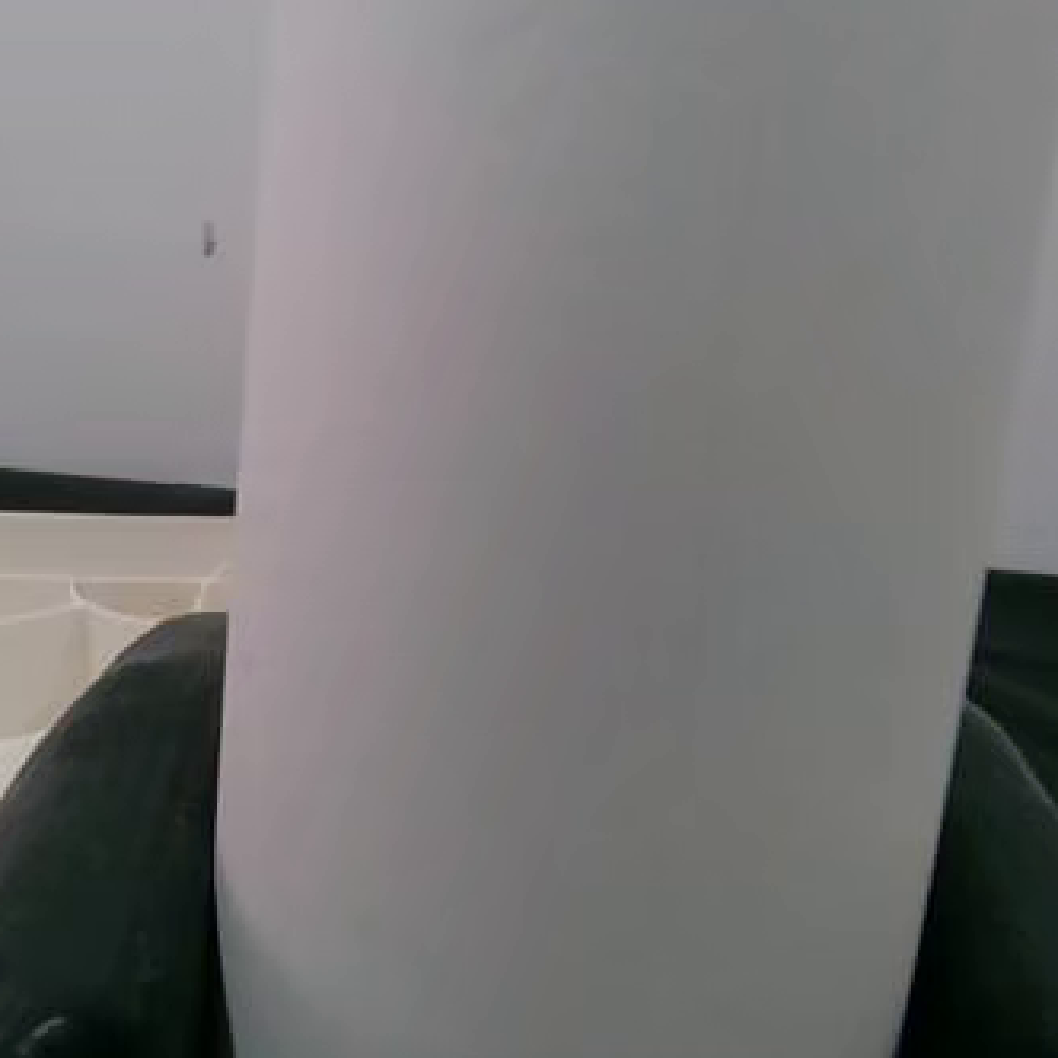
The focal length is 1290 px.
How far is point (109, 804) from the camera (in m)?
0.063
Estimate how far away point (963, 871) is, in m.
0.061
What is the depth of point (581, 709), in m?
0.054
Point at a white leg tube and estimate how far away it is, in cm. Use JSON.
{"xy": [667, 103], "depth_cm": 5.2}
